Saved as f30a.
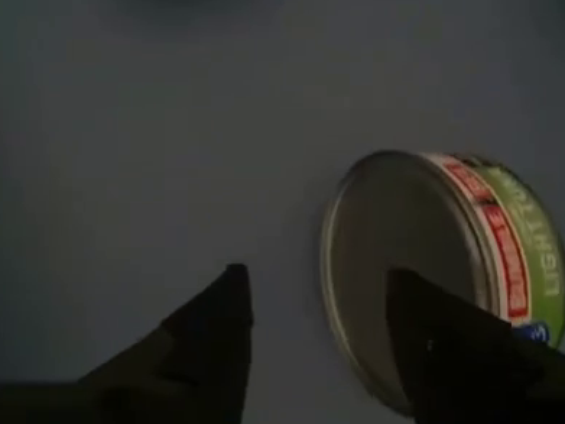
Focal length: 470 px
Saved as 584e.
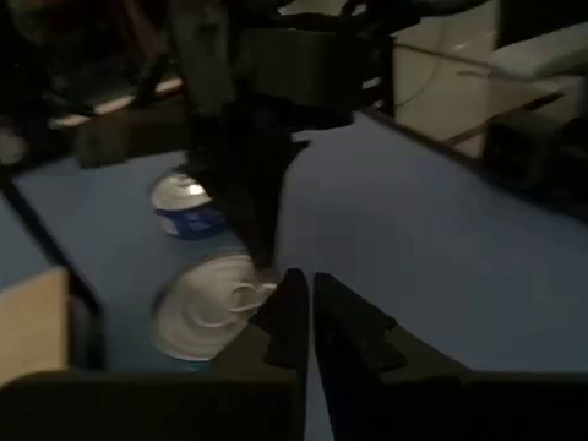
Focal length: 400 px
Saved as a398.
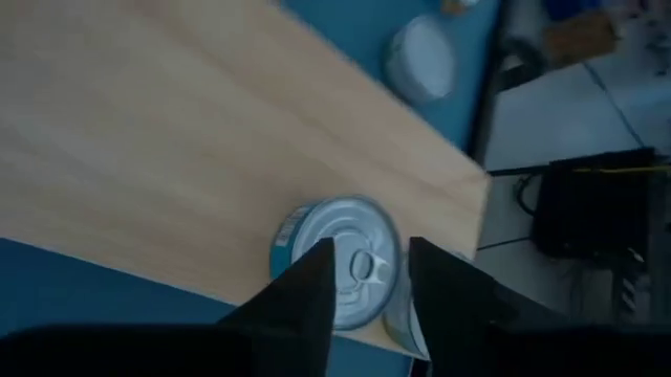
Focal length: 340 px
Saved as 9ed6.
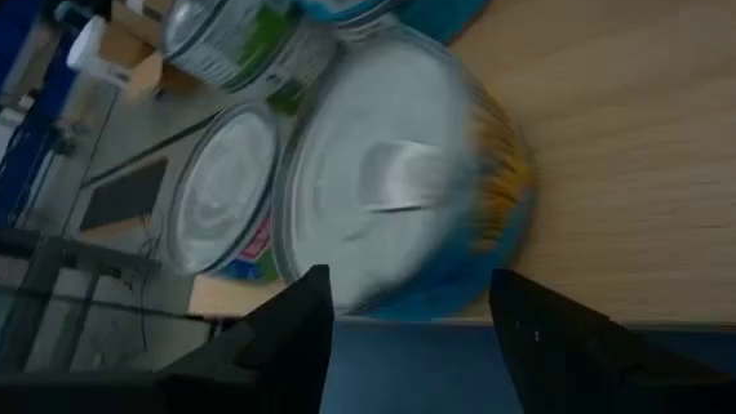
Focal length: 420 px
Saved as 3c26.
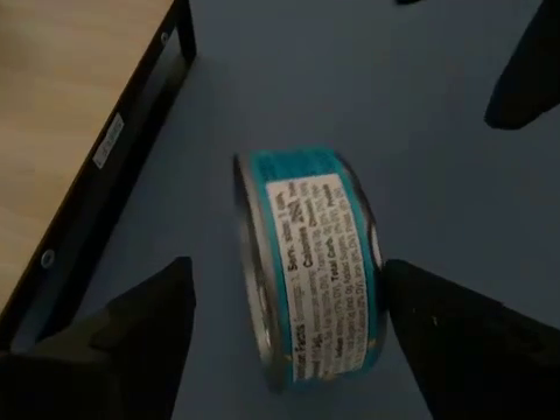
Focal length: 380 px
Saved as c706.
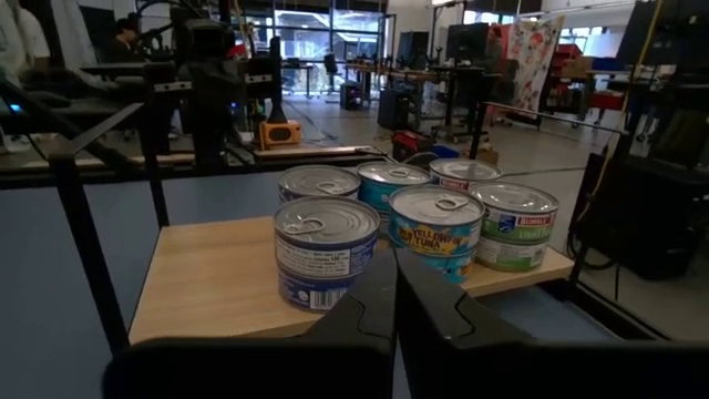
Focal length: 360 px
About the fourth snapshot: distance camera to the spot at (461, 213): 0.107 meters
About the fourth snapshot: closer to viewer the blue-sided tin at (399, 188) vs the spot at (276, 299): The spot at (276, 299)
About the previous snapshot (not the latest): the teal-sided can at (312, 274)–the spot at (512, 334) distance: 0.048 meters
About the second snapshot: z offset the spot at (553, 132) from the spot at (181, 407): 0.235 meters
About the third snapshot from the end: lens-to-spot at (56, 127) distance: 4.235 meters
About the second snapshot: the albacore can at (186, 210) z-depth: 0.324 meters
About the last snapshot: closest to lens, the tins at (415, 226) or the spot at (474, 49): The tins at (415, 226)
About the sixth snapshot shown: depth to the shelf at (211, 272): 0.320 meters
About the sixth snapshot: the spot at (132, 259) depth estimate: 0.407 meters
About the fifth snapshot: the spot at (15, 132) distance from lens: 0.168 meters
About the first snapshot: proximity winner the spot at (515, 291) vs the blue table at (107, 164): The spot at (515, 291)
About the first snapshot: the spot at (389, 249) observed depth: 0.151 meters
